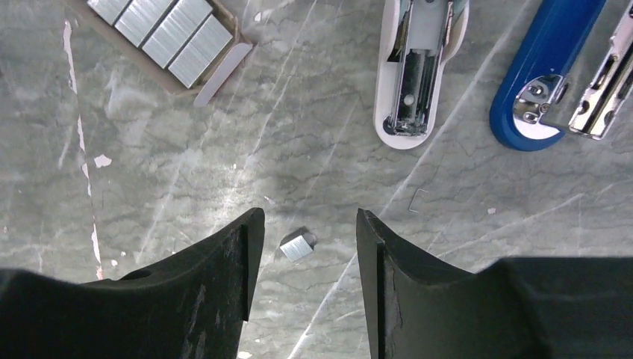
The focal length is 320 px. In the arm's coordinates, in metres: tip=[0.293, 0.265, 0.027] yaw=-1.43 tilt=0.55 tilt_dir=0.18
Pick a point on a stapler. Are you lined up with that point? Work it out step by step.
Stapler: pixel (422, 30)
Spot straight below the gripper: (312, 201)
Offset right in the image ≈ 0.044 m
Offset up in the image ≈ 0.080 m
Image right, in the arm's axes = (cos(yaw), sin(yaw)) = (cos(-1.43), sin(-1.43)) = (0.140, -0.990)
Image up, in the arm's axes = (-sin(yaw), cos(yaw)) = (0.990, 0.140)
Move = offset right × image right + offset up × image up = 0.044 × (0.140, -0.990) + 0.080 × (0.990, 0.140) = (0.085, -0.032) m
Goal = tip + move = (0.293, 0.265) + (0.085, -0.032) = (0.378, 0.233) m
Distance to move = √(0.085² + (-0.032)²) = 0.091 m
Lined up (within 0.02 m)? 0.091 ≥ 0.02, so no
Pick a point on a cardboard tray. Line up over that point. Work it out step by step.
Cardboard tray: pixel (222, 66)
Spot straight below the gripper: (312, 201)
Offset right in the image ≈ -0.039 m
Offset up in the image ≈ 0.066 m
Image right, in the arm's axes = (cos(yaw), sin(yaw)) = (cos(-1.43), sin(-1.43)) = (0.140, -0.990)
Image up, in the arm's axes = (-sin(yaw), cos(yaw)) = (0.990, 0.140)
Move = offset right × image right + offset up × image up = -0.039 × (0.140, -0.990) + 0.066 × (0.990, 0.140) = (0.060, 0.048) m
Goal = tip + move = (0.293, 0.265) + (0.060, 0.048) = (0.353, 0.313) m
Distance to move = √(0.060² + 0.048²) = 0.077 m
Lined up to begin with (within 0.02 m)? 0.077 ≥ 0.02, so no
